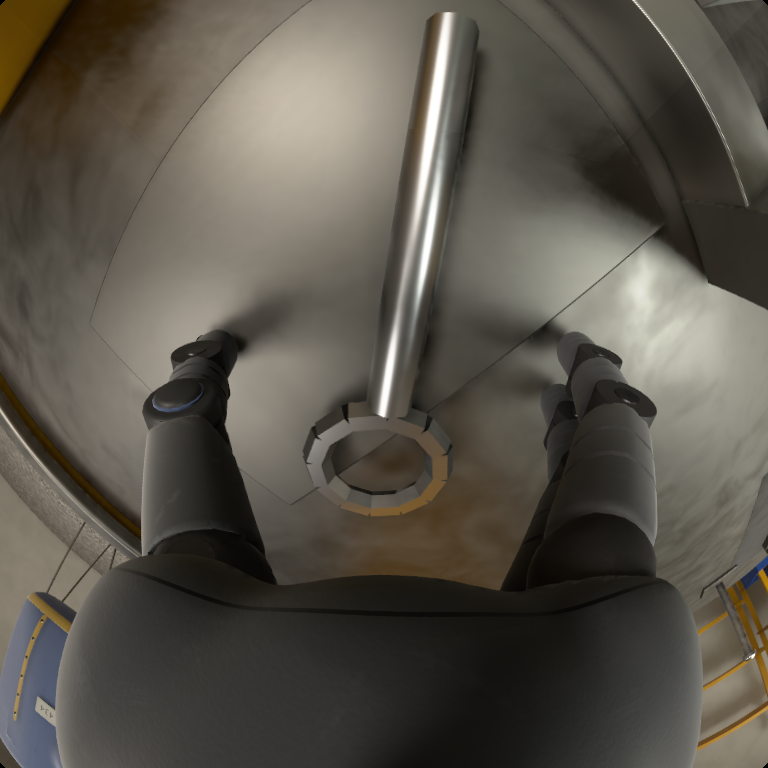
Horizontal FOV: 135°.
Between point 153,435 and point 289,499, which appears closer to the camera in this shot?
point 153,435

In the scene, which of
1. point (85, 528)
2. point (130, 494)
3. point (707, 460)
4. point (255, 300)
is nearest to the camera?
point (255, 300)

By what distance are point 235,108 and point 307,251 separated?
8.3 cm

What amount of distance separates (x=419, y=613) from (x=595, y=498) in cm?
4.1

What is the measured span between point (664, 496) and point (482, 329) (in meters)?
0.273

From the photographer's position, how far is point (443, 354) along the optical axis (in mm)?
155

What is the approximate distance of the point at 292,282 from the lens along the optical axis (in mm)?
142

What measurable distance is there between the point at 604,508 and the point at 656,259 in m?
0.169

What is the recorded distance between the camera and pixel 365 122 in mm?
105

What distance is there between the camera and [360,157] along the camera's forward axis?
4.46 inches

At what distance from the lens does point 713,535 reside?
0.884 feet

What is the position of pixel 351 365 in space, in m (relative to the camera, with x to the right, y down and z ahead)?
(-0.016, -0.009, 0.161)

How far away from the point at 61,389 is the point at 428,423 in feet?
1.106

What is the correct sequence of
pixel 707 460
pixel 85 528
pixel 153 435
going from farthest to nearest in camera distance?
pixel 85 528, pixel 707 460, pixel 153 435

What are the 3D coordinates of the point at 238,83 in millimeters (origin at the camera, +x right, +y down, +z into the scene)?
(-67, -139, 93)

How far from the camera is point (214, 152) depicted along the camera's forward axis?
0.111 meters

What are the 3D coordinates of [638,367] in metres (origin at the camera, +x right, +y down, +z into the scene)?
(0.161, -0.010, 0.161)

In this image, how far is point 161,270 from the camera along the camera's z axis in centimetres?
14.0

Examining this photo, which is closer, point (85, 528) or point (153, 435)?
point (153, 435)

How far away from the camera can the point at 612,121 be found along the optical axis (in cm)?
9.7

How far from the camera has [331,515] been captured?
0.238 metres

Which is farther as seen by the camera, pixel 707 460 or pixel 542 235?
pixel 707 460

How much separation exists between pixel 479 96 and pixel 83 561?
649.9 cm
